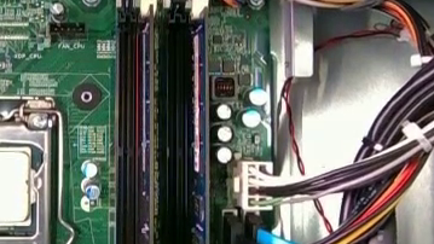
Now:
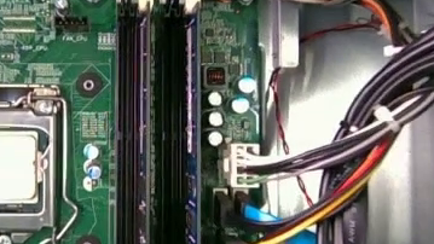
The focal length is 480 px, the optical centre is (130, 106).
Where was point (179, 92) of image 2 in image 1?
[185, 104]
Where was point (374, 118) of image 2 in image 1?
[402, 136]
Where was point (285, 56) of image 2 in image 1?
[299, 64]
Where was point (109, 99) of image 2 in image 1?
[108, 112]
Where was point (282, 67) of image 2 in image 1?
[295, 76]
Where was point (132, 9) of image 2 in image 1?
[133, 14]
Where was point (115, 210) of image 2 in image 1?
[115, 233]
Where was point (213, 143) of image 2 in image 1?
[222, 160]
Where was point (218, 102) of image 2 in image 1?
[227, 115]
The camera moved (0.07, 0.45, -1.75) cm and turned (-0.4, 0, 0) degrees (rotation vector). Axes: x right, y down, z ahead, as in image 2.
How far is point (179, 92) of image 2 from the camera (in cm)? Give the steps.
Same point in image 1: (185, 104)
Lens distortion: small
Without the rotation = (185, 104) rotated by (0.4, 0, 0) degrees = (185, 101)
Shift in y = 101 - 92 = 9 px, too small to triangulate
Depth ≈ 21.7 cm
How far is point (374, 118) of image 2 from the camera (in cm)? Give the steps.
Same point in image 1: (402, 136)
Lens distortion: small
Without the rotation = (402, 136) rotated by (0.4, 0, 0) degrees = (402, 133)
Shift in x = 402 - 374 = 28 px
Pixels from centre = 402 - 130 = 272 px
Depth = (focal length · move right - pixels from centre · move ahead) / shift = (480 · 0.07 - 272 · (-1.75)) / 28 = (33.6 - (-476)) / 28 = 509.6 / 28 = 18.2 cm
